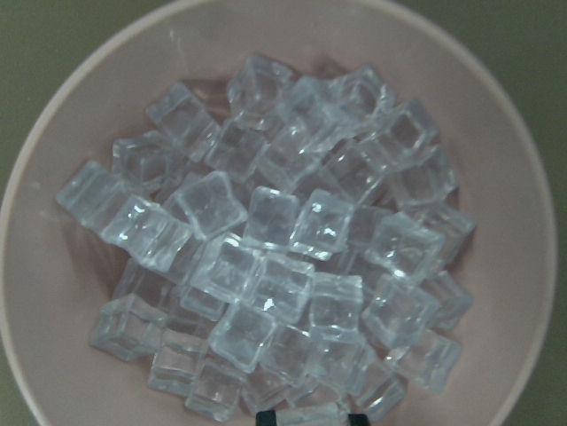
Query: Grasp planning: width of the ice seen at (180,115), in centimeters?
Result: 1.9 centimeters or so.
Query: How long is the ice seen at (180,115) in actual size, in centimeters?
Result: Approximately 2.8 centimeters.
